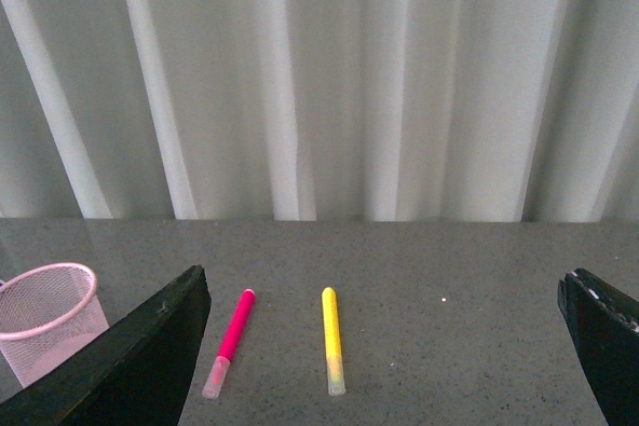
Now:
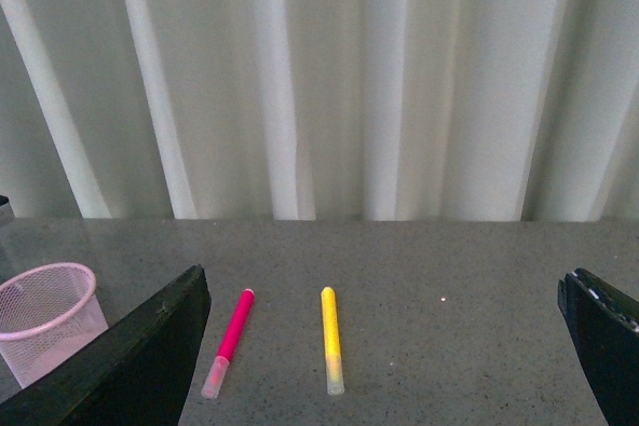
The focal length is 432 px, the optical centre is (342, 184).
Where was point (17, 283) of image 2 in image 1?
[19, 283]
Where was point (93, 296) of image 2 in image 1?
[94, 296]
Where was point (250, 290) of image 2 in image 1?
[251, 291]
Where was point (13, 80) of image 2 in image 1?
[14, 80]
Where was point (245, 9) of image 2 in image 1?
[246, 9]
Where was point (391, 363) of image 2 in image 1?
[392, 364]
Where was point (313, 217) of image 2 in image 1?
[314, 217]
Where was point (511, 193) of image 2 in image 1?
[511, 194]
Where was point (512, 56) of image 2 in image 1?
[513, 57]
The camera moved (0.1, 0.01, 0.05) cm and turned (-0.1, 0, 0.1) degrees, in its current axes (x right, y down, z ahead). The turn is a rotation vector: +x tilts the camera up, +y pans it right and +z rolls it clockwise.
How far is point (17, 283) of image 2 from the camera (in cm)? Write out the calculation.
Same point in image 1: (19, 283)
Lens distortion: small
Corrected for the turn = (19, 283) rotated by (0.1, 0, -0.1) degrees = (19, 283)
Parallax in x = 19 - 17 = 2 px, too small to triangulate
Depth ≈ 39.0 cm
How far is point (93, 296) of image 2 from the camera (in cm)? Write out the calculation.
Same point in image 1: (94, 296)
Lens distortion: small
Corrected for the turn = (94, 296) rotated by (0.1, 0, -0.1) degrees = (94, 296)
Parallax in x = 94 - 93 = 1 px, too small to triangulate
Depth ≈ 38.0 cm
